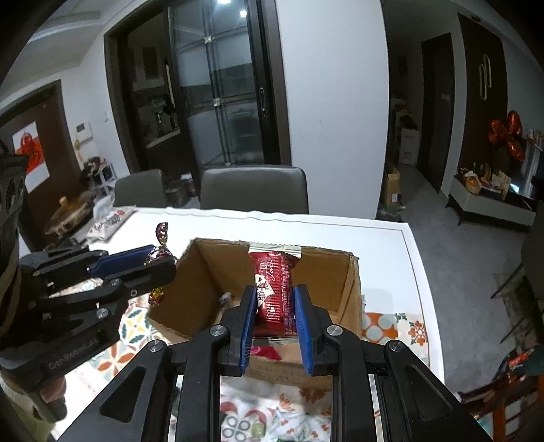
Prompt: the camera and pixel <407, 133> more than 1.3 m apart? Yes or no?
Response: Yes

